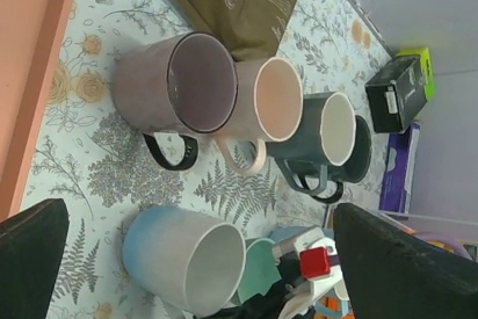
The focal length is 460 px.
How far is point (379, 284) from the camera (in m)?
0.110
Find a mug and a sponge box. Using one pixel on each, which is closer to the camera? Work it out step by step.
Mug: at (149, 88), depth ≈ 38.6 cm
Sponge box: at (402, 87), depth ≈ 80.0 cm
Compare the depths: 38.6 < 80.0
Answer: mug
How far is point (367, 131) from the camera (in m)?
0.625
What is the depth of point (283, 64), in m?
0.482
